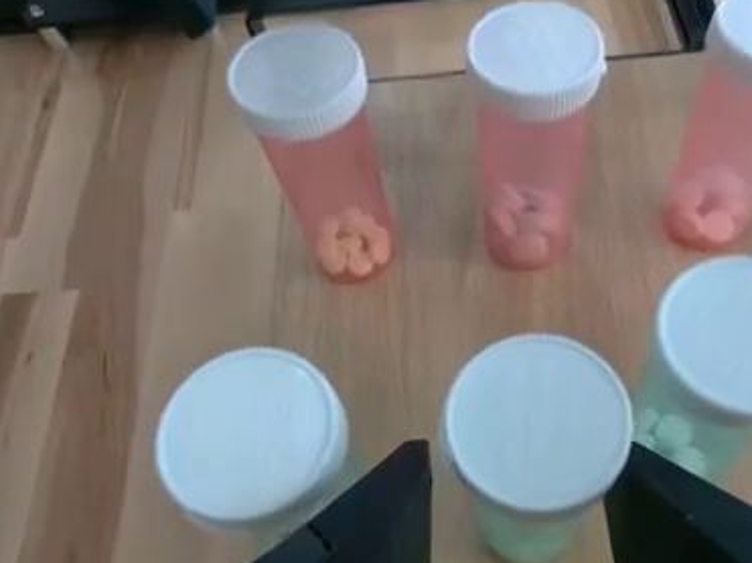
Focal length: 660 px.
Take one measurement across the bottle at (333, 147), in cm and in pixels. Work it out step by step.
Actual size ≈ 6.1 cm
Edges: (273, 28), (390, 260)
Size in pixels = √((390 - 273)² + (260 - 28)²) = 260 px
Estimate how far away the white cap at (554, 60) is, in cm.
12.6
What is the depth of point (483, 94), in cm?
12.7
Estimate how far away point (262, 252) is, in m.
0.364
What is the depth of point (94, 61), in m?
0.443
